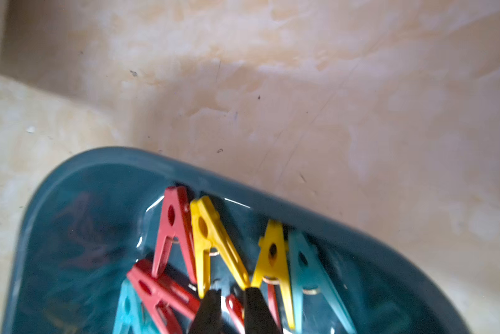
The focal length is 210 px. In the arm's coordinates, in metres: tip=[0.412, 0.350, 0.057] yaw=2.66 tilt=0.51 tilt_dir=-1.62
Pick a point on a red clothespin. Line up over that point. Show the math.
Red clothespin: at (235, 314)
Going straight down, the gripper lands at: (248, 280)
Gap right in the image ≈ -0.008 m
Gap up in the image ≈ -0.023 m
Image right, in the arm's axes = (cos(yaw), sin(yaw)) = (cos(2.66), sin(2.66)) = (-0.886, 0.463)
Image up, in the arm's axes = (-sin(yaw), cos(yaw)) = (-0.463, -0.886)
Move = gap right × image right + gap up × image up = -0.008 × (-0.886, 0.463) + (-0.023) × (-0.463, -0.886) = (0.018, 0.017) m
New position = tip + move = (0.412, 0.350) + (0.018, 0.017) = (0.430, 0.367) m
Length of the move = √(0.018² + 0.017²) = 0.025 m
Lined up to begin with (within 0.02 m)? 0.025 ≥ 0.02, so no
